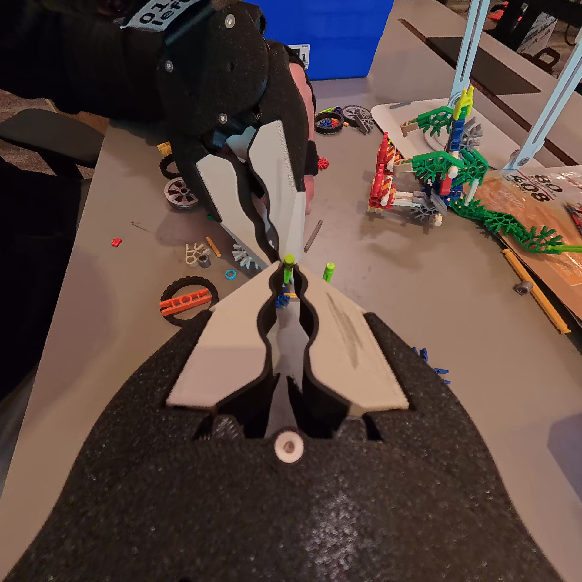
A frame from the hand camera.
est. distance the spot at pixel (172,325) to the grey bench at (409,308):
7.7 in
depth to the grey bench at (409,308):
8.2 in
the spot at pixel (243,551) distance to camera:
1.5 in
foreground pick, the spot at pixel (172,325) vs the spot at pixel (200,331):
the spot at pixel (200,331)
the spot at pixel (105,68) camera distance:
10.0 in
